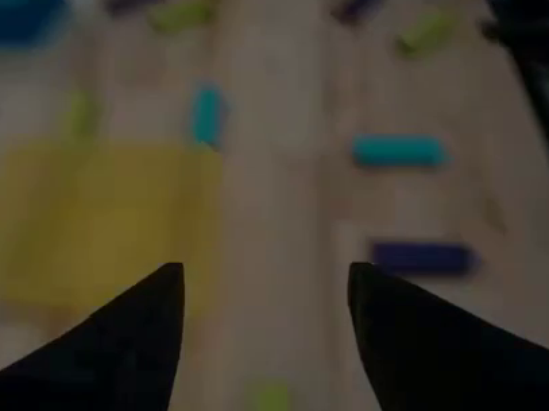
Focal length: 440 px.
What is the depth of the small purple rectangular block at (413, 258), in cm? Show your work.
Physical size ~ 7.7 cm
Opposite edges: (372, 257), (475, 260)
Size in the image = sqrt((475 - 372)**2 + (260 - 257)**2) = 103 px
Distance = focal length * physical size / size in the image = 440 * 7.7 / 103 = 32.9 cm
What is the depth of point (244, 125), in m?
0.438
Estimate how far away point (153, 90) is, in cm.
47.5
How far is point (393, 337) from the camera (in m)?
0.081
